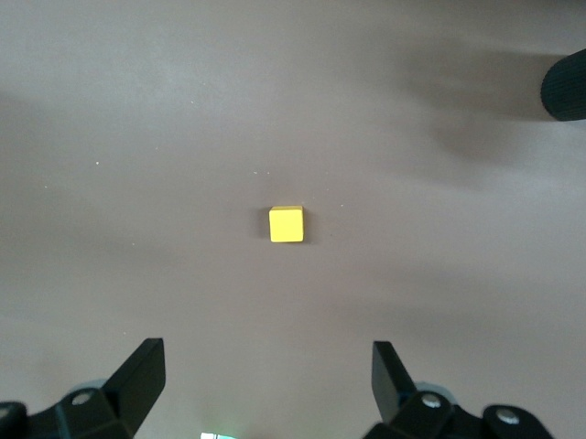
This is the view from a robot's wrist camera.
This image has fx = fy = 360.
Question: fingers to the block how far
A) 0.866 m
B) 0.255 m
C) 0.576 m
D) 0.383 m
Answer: D

